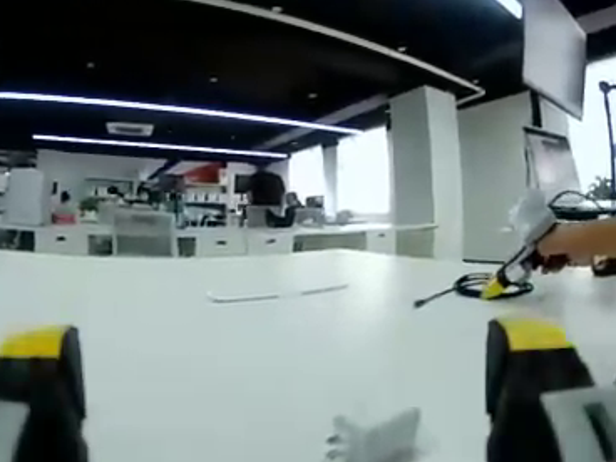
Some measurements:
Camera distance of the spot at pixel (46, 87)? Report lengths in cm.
Estimated at 372 cm.

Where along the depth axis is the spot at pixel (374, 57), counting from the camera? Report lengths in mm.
The spot at pixel (374, 57) sits about 4011 mm away.

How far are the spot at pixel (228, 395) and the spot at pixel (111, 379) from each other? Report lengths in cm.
That's roughly 11 cm.

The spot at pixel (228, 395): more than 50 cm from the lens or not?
No

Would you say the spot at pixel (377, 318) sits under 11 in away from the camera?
No

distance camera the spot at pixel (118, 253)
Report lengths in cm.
The spot at pixel (118, 253) sits about 208 cm away.

